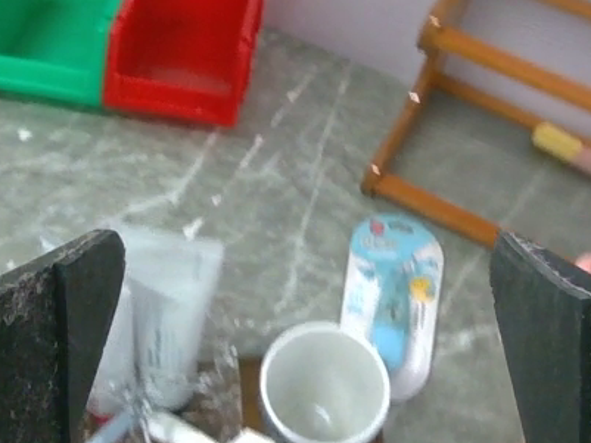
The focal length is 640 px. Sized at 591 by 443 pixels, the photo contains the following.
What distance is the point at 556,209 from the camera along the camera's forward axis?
1.952 feet

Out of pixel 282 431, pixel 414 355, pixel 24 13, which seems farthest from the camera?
pixel 24 13

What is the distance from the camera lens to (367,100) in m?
0.66

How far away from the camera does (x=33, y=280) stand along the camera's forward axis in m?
0.11

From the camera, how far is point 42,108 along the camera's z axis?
589 mm

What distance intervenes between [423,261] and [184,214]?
203 millimetres

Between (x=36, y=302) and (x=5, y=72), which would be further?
(x=5, y=72)

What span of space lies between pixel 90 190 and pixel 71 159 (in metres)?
0.04

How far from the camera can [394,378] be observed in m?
0.47

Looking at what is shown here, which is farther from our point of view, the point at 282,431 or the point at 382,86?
the point at 382,86

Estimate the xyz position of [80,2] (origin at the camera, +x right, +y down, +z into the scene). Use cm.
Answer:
(-23.1, -23.6, 67.8)

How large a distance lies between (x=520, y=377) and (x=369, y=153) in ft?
1.62

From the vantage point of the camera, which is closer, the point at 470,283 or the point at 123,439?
the point at 123,439

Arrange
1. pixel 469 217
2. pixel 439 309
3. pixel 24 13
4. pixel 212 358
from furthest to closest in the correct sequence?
pixel 24 13, pixel 469 217, pixel 439 309, pixel 212 358

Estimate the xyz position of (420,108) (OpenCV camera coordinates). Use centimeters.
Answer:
(12.6, -11.4, 63.0)

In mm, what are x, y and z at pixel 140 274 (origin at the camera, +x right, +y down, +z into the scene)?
(-70, 23, 296)

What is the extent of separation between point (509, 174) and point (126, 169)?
1.182ft

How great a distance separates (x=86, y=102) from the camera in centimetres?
56.7

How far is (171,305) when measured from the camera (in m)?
0.31

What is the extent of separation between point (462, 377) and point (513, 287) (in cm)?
37.6

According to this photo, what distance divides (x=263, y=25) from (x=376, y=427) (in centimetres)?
50.5

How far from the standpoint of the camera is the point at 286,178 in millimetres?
576

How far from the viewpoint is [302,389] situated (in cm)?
38.4
